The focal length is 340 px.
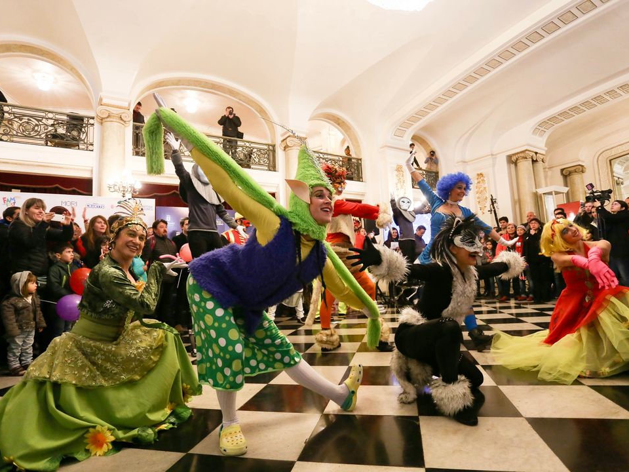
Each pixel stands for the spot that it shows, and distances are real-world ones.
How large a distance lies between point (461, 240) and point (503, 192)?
1059cm

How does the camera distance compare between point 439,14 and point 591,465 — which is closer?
point 591,465

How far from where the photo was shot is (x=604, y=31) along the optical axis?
715cm

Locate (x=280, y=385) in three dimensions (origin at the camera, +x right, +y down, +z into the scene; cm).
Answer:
(-20, 88, 199)

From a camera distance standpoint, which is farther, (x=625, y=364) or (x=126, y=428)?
(x=625, y=364)

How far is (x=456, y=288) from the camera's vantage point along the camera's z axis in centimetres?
164

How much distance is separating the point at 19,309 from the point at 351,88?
881cm

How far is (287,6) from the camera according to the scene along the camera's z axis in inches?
273

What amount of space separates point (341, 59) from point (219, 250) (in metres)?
8.18

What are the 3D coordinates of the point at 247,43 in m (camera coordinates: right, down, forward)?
(-1.55, -4.45, 7.77)

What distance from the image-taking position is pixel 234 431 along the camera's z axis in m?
1.24

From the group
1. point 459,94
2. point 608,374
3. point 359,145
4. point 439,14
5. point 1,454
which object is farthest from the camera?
point 359,145

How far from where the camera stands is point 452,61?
828 cm

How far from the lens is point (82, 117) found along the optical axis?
7262 mm

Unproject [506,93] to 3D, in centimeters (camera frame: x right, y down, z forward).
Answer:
(538, -400, 940)

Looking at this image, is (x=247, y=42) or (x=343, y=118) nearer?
(x=247, y=42)

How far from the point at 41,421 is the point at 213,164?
1154 mm

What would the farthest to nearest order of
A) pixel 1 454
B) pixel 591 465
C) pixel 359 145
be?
pixel 359 145 → pixel 1 454 → pixel 591 465

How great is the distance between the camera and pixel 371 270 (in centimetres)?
141

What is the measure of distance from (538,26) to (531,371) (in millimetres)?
7678

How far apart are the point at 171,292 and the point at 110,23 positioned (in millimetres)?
6047

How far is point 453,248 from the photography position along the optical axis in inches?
65.5

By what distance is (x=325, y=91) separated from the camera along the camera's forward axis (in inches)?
353
